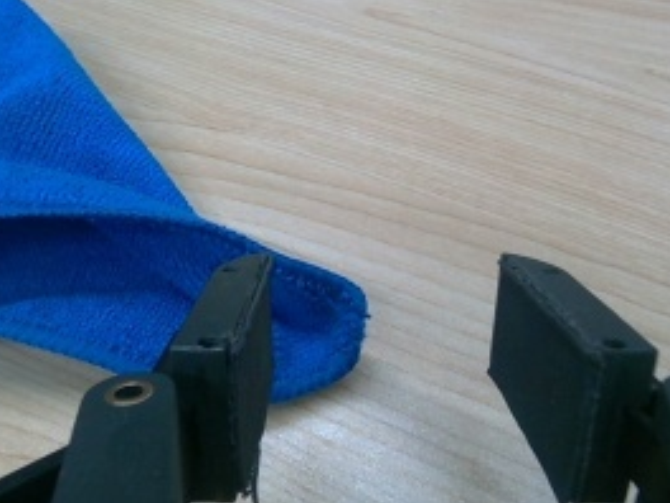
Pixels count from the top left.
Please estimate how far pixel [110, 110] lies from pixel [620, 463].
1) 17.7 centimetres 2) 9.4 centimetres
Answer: 1)
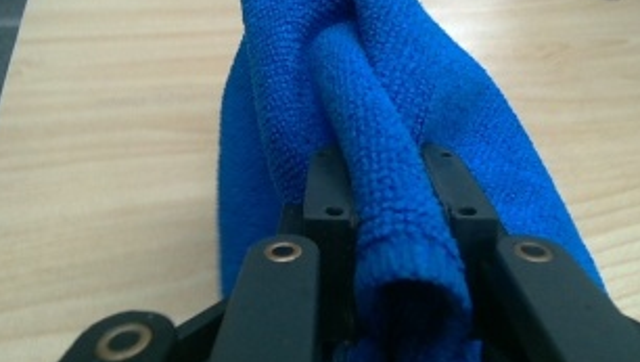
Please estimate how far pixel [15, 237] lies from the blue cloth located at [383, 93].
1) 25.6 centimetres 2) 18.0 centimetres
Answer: 2)
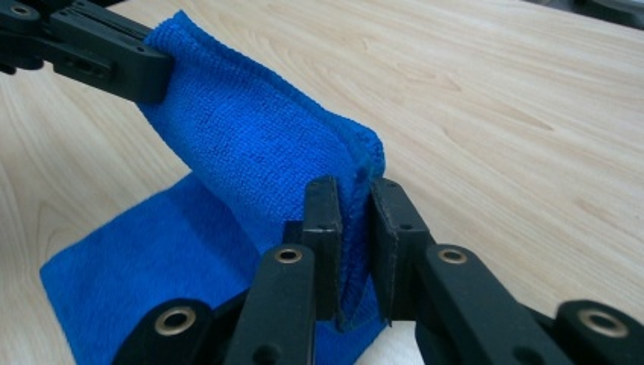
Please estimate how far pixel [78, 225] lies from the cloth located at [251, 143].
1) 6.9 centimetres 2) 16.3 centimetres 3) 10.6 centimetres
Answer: 2)
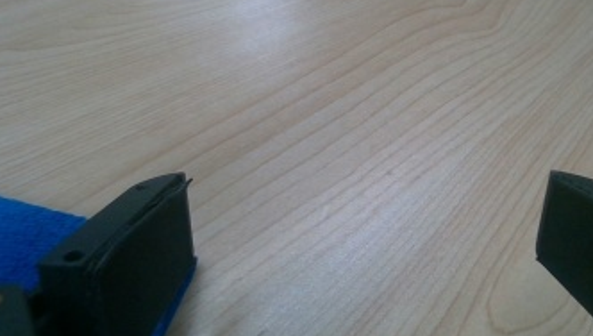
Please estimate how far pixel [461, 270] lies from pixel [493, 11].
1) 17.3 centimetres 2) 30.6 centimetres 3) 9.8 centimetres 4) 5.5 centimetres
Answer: 1)
